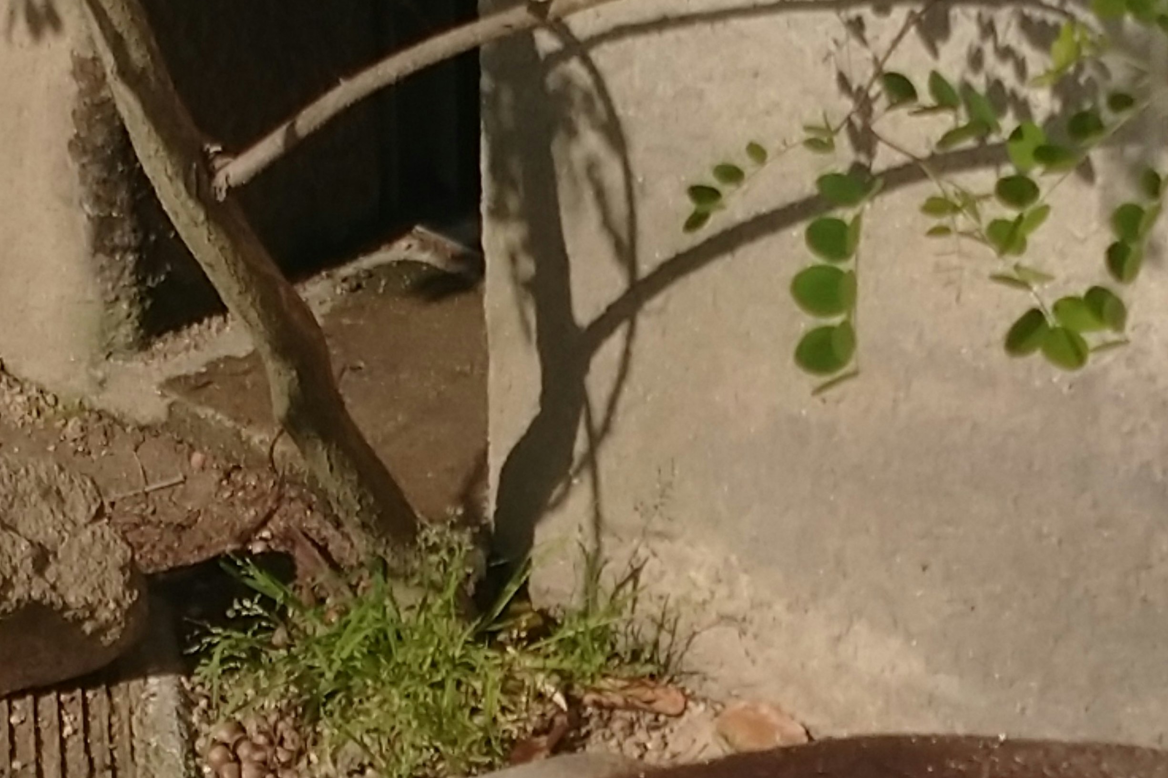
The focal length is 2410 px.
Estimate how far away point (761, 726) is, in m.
2.994
